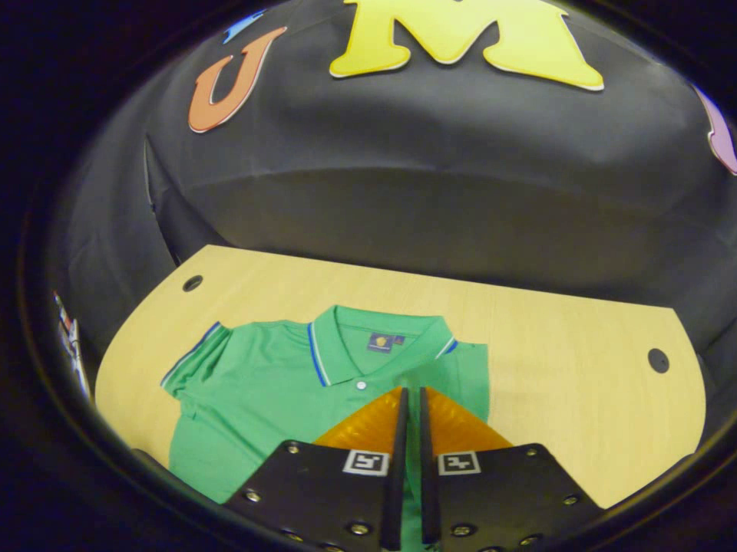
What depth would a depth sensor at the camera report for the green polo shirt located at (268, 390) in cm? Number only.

23.2

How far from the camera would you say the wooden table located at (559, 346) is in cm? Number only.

21.7

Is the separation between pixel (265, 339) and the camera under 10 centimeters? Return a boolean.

False

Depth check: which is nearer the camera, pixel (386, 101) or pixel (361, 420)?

pixel (361, 420)

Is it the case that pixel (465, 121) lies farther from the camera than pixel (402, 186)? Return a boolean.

False

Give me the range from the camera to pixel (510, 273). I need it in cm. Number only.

32.4

